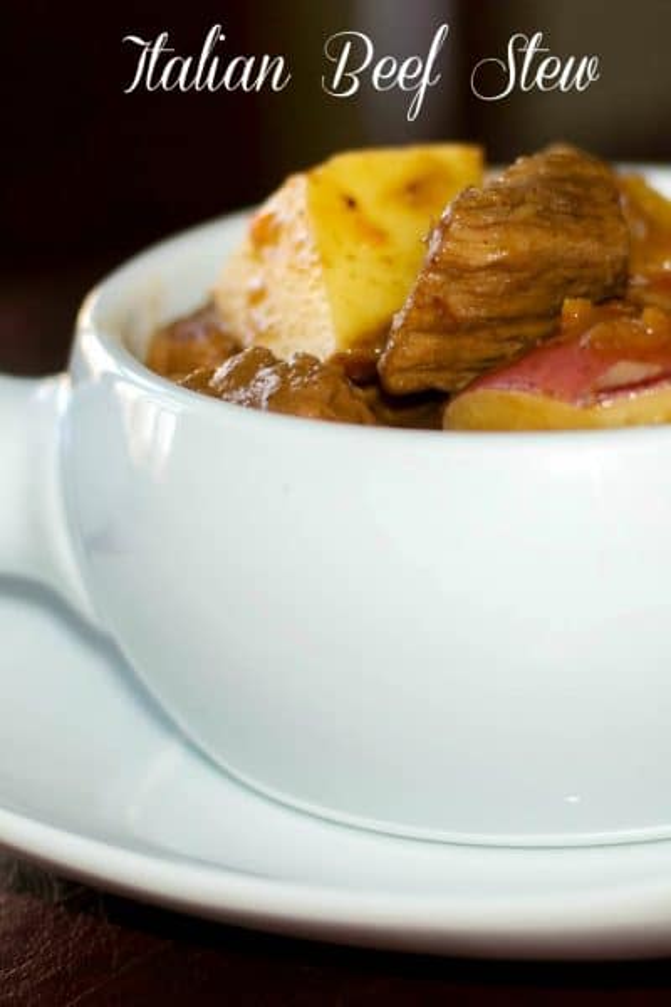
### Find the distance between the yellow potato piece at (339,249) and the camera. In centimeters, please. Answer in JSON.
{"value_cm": 30.4}

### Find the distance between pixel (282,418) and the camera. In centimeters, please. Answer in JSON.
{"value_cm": 26.9}

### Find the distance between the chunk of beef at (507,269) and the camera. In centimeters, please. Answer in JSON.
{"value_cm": 28.6}

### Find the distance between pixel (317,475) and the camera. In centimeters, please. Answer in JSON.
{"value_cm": 26.6}

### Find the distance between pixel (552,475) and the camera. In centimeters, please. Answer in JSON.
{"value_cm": 25.8}

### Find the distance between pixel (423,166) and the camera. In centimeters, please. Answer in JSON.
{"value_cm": 32.0}

